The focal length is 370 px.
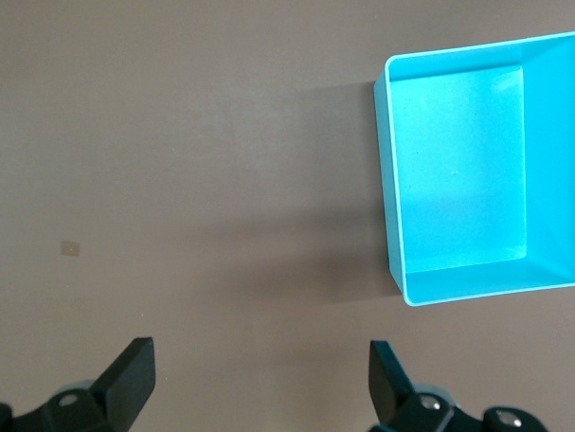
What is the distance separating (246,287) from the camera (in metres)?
0.579

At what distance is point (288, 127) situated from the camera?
54.7 centimetres

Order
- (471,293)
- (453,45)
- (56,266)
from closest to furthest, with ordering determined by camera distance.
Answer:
(471,293) → (453,45) → (56,266)

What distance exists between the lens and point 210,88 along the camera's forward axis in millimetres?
537

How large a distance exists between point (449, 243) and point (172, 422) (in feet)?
1.776

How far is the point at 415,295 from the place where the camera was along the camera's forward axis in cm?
50.7

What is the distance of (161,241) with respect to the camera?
568 mm

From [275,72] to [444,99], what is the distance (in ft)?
0.843

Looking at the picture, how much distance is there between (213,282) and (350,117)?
0.330 meters

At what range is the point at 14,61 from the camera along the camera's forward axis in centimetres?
53.0

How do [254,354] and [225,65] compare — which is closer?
[225,65]

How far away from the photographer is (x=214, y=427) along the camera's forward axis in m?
0.611

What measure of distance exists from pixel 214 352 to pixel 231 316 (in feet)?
0.223

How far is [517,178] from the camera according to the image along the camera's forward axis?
0.565m

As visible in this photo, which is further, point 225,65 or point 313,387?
point 313,387

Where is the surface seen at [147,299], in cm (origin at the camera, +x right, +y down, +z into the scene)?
(-22.3, 13.3, 58.1)

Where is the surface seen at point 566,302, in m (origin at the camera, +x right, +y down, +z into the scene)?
(0.454, 0.141, 0.587)

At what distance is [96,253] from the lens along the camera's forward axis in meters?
0.569

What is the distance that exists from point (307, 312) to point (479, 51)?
1.444ft

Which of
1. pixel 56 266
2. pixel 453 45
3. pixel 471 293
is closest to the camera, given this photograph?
pixel 471 293

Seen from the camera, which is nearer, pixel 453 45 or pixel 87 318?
pixel 453 45

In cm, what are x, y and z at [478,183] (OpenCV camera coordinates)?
(29.7, -5.1, 56.5)

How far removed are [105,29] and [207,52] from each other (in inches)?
5.90
